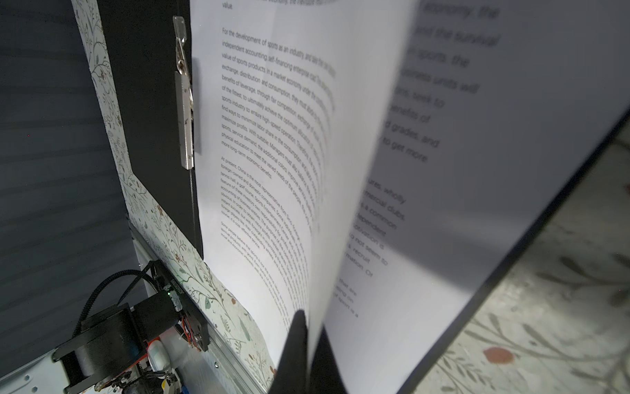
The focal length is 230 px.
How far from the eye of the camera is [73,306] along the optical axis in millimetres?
565

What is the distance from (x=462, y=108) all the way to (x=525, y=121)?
0.017 m

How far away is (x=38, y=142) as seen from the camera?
43.5 centimetres

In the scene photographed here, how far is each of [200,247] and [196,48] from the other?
207 mm

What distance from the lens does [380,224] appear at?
113 mm

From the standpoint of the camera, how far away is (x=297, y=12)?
0.107 m

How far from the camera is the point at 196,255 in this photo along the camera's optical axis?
0.312m

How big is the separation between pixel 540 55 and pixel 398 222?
2.70 inches

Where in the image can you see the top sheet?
(347,168)

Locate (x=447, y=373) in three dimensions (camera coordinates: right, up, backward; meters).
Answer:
(0.065, -0.081, -0.117)

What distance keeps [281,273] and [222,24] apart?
167 mm

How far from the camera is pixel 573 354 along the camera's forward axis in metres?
0.084

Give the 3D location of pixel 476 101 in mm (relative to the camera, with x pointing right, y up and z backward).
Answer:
(53, 30, -78)

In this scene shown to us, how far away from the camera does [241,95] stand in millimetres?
150

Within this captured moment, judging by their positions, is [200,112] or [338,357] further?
[200,112]

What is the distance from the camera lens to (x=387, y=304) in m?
0.125

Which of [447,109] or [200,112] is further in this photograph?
[200,112]

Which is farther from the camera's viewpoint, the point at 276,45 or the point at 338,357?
the point at 338,357
